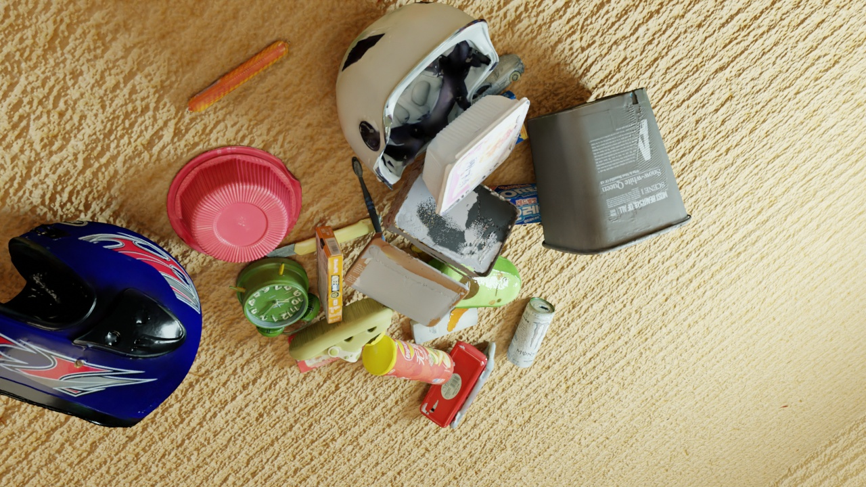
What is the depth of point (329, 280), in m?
0.988
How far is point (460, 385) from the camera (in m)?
1.256
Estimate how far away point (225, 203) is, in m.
0.871
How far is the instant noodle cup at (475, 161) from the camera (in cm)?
87.4
